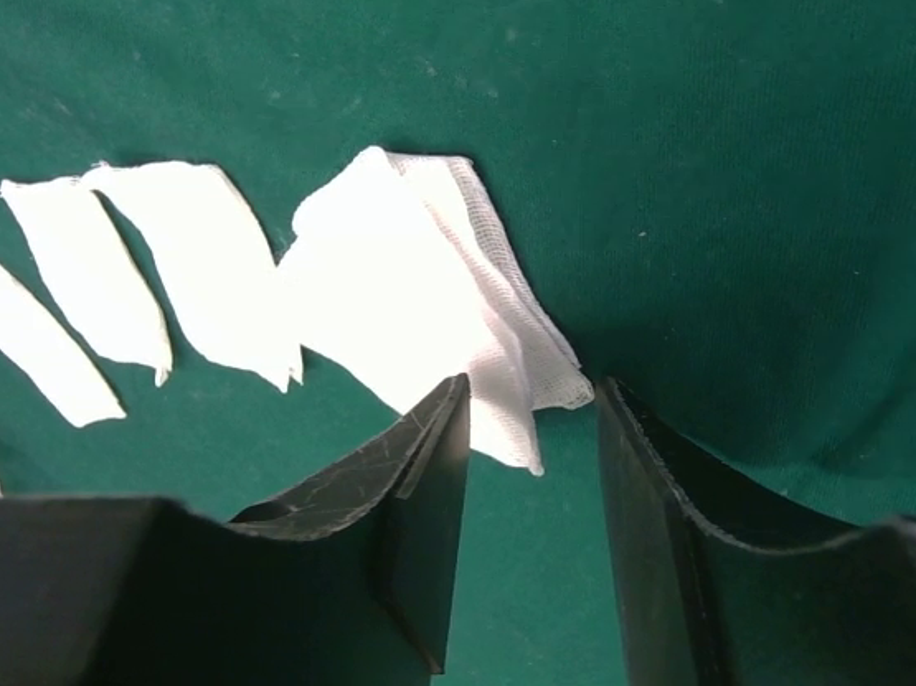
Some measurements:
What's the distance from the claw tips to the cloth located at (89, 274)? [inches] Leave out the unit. 6.2
